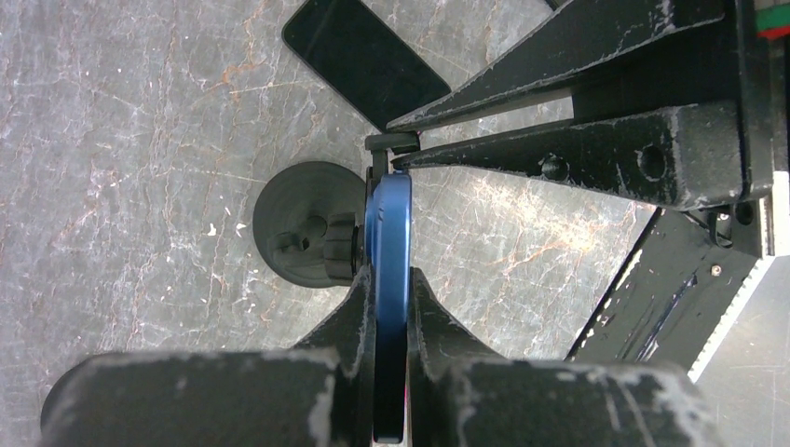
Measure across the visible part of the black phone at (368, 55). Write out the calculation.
True size ~ 7.0 cm
Edges: (335, 90), (391, 32)
Size in pixels = sqrt((391 - 335)**2 + (90 - 32)**2) = 81 px
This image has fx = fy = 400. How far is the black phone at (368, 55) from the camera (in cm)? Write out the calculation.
Depth = focal length * true size / size in pixels = 400 * 7.0 / 81 = 34.6 cm
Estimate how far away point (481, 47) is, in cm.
36.2
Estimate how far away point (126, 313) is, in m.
0.356
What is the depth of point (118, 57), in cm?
33.8
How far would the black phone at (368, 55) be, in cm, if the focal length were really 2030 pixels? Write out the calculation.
Depth = focal length * true size / size in pixels = 2030 * 7.0 / 81 = 175.4 cm
